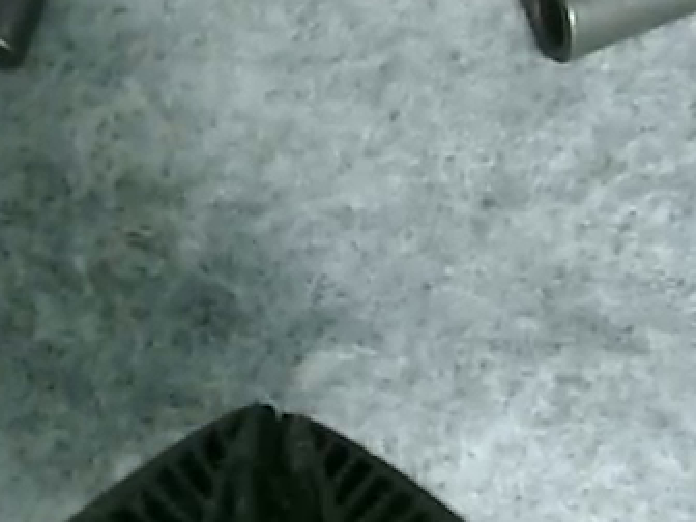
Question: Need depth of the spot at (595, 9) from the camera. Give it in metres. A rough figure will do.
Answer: 0.16 metres.

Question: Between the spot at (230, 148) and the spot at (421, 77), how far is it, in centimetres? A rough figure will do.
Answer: 4 centimetres

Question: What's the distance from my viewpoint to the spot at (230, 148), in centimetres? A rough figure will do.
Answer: Close to 16 centimetres.

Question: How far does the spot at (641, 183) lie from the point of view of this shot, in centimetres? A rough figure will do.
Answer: The spot at (641, 183) sits about 17 centimetres away.

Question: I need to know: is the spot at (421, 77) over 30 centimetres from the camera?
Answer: No

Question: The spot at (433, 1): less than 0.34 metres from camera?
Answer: Yes

